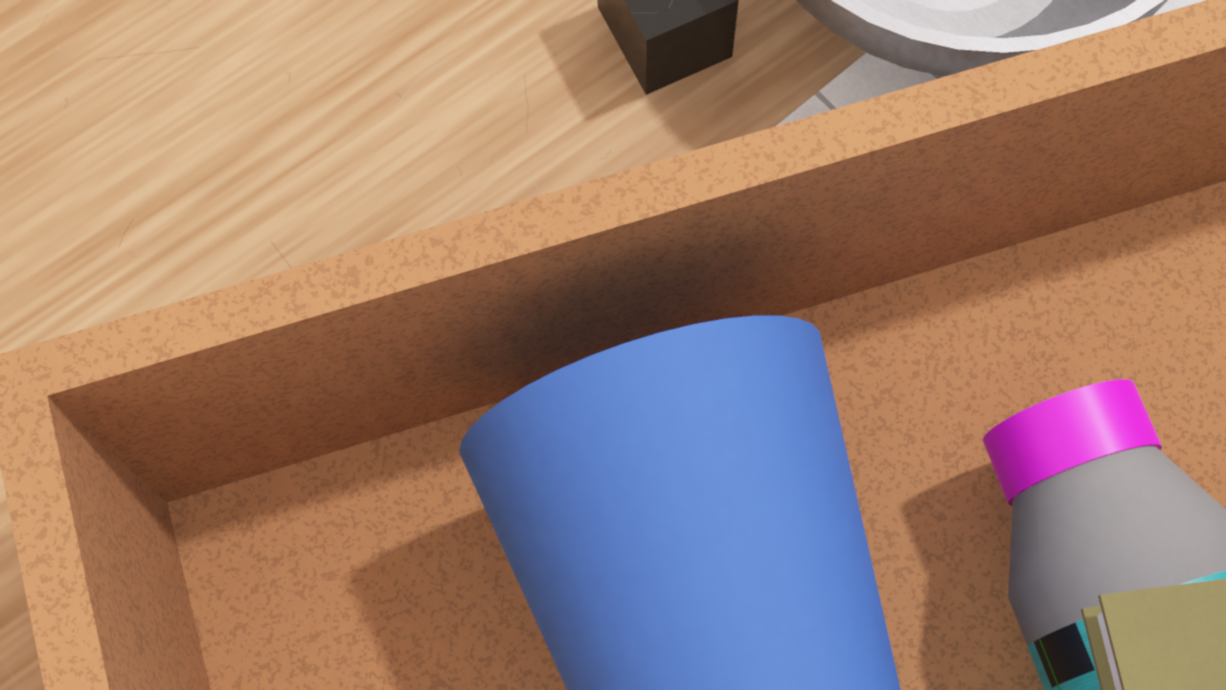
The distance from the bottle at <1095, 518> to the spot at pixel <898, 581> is 4.9 centimeters.
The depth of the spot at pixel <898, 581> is 32.6 centimeters.
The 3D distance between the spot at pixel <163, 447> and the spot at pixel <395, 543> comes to 5.2 centimeters.
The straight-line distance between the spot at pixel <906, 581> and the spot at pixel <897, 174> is 8.4 centimeters.
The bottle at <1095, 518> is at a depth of 29.0 centimeters.
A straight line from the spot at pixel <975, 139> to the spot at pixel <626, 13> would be 9.4 centimeters long.
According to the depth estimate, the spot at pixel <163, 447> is 30.3 centimeters from the camera.
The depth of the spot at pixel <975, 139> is 28.7 centimeters.
